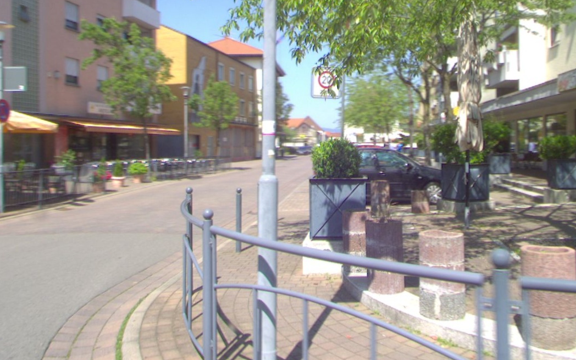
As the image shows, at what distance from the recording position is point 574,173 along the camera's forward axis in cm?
1248

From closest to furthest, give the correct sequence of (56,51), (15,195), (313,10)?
(313,10) → (15,195) → (56,51)

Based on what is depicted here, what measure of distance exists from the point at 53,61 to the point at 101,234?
20045 mm

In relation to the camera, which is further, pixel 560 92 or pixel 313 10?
pixel 560 92

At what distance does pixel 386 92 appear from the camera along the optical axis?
146ft

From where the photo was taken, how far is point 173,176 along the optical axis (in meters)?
25.5

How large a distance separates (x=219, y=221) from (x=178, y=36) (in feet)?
111

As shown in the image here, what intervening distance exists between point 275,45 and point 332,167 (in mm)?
3345

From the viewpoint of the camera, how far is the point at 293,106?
201 feet

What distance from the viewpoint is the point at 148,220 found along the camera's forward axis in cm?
1191

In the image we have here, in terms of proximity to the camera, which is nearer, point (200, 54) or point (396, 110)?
point (396, 110)

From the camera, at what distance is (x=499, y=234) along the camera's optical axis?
775 centimetres

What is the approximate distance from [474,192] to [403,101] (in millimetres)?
36456

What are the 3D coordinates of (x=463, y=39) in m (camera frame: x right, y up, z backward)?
(2.74, 2.11, -8.19)

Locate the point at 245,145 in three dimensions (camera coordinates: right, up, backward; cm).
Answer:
(-453, 355, -5841)

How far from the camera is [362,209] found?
6.21 m

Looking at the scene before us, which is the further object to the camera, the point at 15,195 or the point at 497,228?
the point at 15,195

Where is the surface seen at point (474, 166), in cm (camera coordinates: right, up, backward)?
(348, 25, -996)

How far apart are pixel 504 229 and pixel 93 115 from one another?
87.4 ft

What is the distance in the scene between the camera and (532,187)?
616 inches

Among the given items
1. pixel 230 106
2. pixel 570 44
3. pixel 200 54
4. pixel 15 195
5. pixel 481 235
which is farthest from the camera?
pixel 200 54

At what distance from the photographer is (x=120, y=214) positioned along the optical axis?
13.2 m

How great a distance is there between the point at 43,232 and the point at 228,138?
140ft
